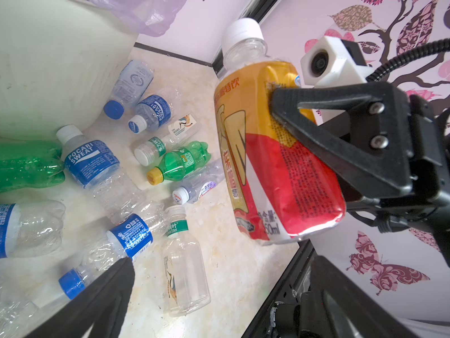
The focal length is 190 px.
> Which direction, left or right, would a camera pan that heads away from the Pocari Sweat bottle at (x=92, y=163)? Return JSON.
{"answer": "right"}
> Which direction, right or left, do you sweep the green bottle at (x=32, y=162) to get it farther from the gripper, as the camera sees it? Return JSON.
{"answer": "left"}
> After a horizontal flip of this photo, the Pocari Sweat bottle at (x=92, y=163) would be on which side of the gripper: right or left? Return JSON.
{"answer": "right"}
